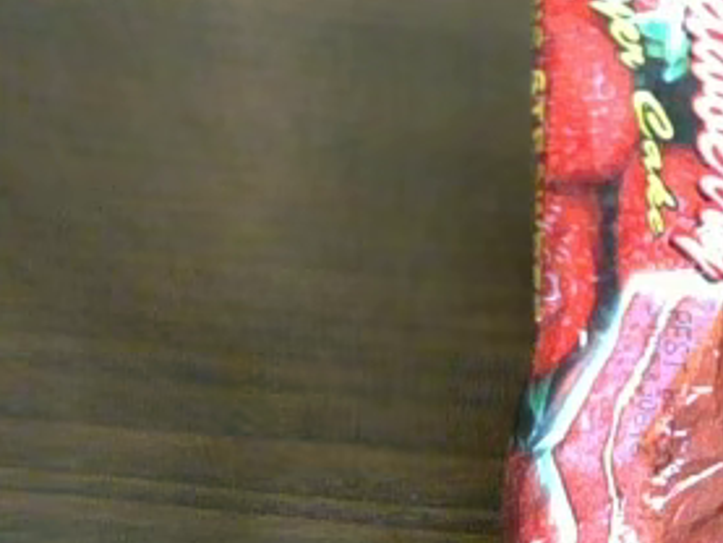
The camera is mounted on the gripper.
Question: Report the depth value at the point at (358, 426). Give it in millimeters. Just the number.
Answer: 131

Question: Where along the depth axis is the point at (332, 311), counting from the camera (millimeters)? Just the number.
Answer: 134

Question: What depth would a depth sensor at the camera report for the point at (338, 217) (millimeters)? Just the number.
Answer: 137

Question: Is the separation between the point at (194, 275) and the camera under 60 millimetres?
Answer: nope

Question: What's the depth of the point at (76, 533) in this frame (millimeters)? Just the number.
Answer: 128

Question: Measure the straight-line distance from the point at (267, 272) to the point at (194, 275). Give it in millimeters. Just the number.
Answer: 11

